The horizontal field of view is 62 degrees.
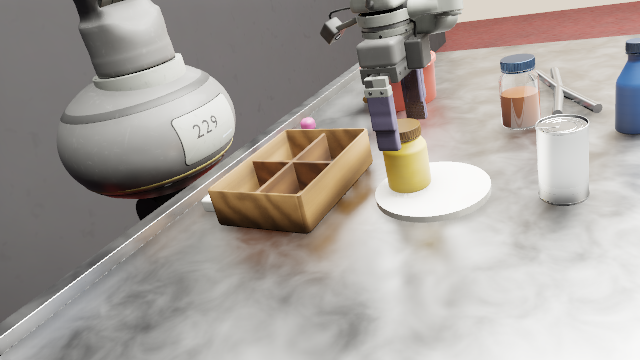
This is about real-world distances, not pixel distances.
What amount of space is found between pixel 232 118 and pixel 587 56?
0.74 meters

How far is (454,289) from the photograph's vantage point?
54.0cm

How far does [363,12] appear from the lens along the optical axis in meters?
0.63

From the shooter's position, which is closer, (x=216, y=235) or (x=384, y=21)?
(x=384, y=21)

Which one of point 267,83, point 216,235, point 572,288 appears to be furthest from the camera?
point 267,83

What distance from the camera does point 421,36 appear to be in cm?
63.6

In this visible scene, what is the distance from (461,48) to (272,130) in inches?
159.13

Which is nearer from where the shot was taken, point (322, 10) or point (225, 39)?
point (225, 39)

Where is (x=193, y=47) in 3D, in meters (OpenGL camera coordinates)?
(-0.527, 0.552, -2.213)

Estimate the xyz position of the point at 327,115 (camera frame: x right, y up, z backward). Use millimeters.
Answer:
(16, 137, -1129)

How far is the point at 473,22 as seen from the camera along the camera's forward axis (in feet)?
18.20

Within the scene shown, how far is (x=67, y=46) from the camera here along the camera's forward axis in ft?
5.67

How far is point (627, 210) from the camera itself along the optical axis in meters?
0.60

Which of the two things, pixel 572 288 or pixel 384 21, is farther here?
pixel 384 21

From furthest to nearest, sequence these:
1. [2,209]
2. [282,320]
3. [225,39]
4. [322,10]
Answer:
[322,10] → [225,39] → [2,209] → [282,320]

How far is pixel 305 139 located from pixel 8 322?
50.1 cm

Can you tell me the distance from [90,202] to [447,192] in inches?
57.97

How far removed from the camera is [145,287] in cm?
67.2

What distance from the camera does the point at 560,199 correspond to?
63.0 centimetres

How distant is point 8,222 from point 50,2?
69.7cm

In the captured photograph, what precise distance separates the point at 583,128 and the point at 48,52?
1.62 m

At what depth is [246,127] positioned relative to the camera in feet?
8.30

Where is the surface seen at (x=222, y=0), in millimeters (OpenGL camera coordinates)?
(-433, 796, -2354)
